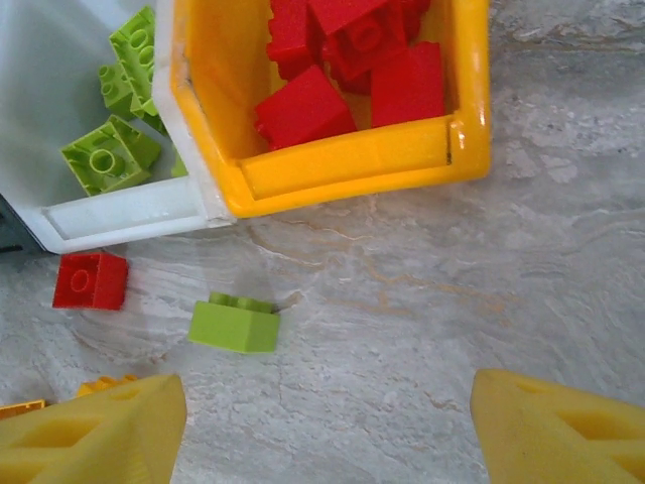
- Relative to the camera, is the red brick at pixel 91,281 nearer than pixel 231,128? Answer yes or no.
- no
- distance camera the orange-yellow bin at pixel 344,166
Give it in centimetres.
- 16.9 cm
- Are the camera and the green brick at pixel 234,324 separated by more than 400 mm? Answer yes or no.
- no
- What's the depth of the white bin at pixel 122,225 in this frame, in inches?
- 8.2 in
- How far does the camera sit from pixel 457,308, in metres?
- 0.180 m
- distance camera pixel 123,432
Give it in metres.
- 0.068 m
